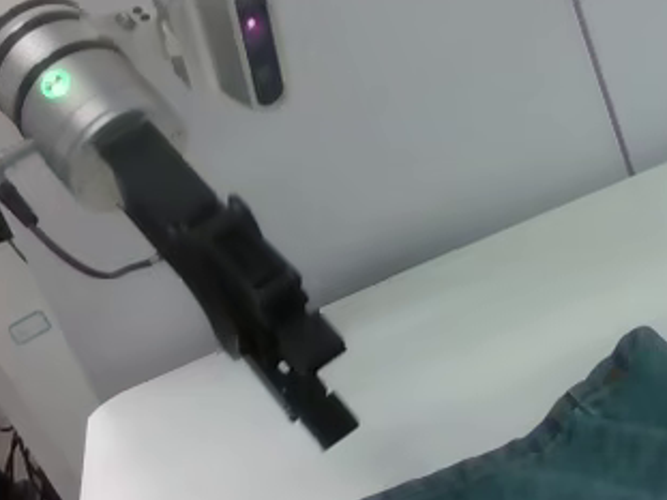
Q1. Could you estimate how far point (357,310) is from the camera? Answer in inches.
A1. 33.0 inches

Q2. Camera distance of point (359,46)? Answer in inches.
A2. 33.1 inches

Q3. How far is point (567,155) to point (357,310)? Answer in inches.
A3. 7.2 inches

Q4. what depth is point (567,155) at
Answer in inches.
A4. 34.6 inches

